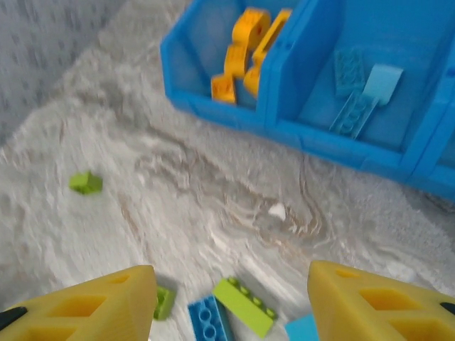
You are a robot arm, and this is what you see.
Input: Euclidean distance to the gripper's fingertips: which is larger, that of the smaller lime green brick located at [86, 184] or that of the blue bin located at [403, 35]? Name the object.
a. the blue bin b. the smaller lime green brick
Output: a
Input: As seen in the frame, on which horizontal side of the blue brick located at [207, 312] are the fingertips?
a. right b. left
Output: a
Input: Direction in the image for moving the blue brick located at [207, 312] to the smaller lime green brick located at [86, 184]? Choose up or down.
a. up b. down
Output: a
